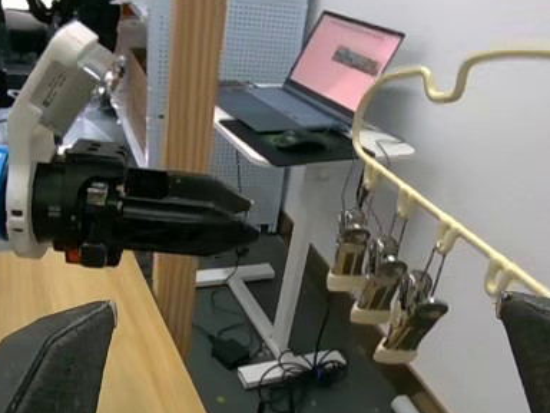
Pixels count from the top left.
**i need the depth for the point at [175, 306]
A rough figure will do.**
649 millimeters.

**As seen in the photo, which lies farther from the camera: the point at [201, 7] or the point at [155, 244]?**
The point at [201, 7] lies farther out.

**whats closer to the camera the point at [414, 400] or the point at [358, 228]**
The nearer one is the point at [358, 228].

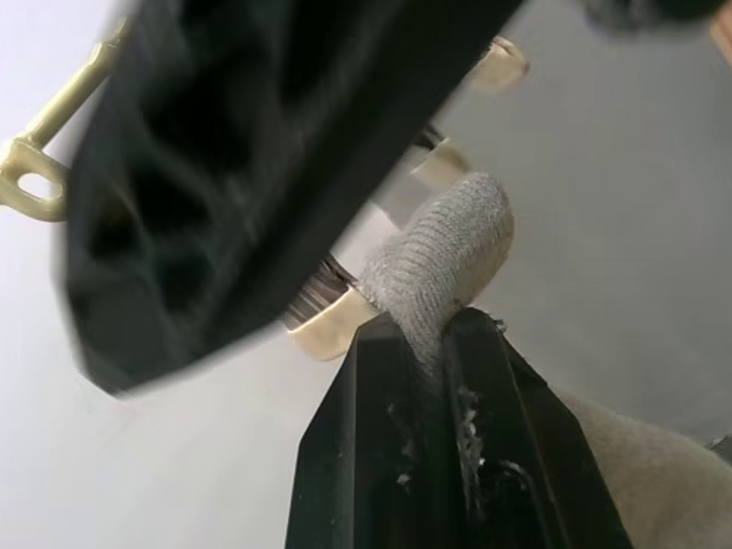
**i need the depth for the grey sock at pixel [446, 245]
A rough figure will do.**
101 millimeters.

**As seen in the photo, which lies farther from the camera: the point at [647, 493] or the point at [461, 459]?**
The point at [647, 493] lies farther out.

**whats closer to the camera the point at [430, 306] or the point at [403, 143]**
The nearer one is the point at [403, 143].

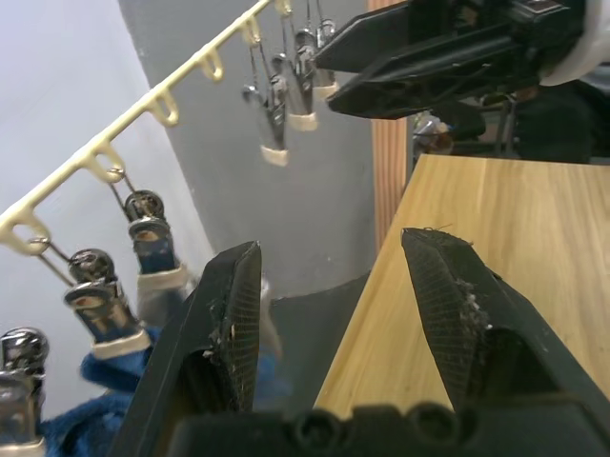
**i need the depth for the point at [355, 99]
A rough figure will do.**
143 millimeters.

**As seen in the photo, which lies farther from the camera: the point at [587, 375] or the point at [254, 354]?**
The point at [254, 354] lies farther out.

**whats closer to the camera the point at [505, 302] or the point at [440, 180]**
The nearer one is the point at [505, 302].

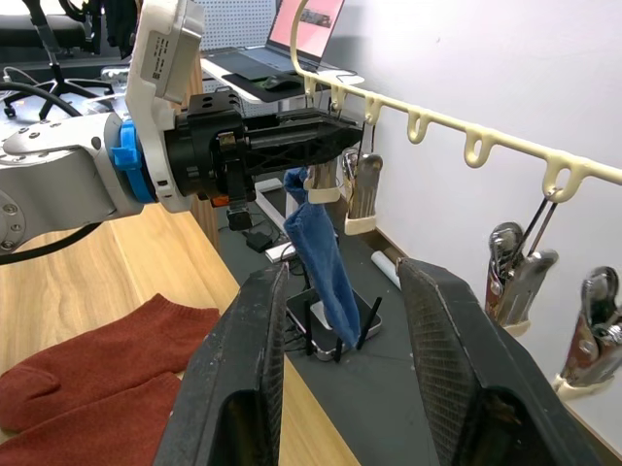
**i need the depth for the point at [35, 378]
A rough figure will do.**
314 millimeters.

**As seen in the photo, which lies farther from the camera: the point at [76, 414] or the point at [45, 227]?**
The point at [76, 414] lies farther out.

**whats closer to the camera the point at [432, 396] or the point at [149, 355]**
The nearer one is the point at [432, 396].

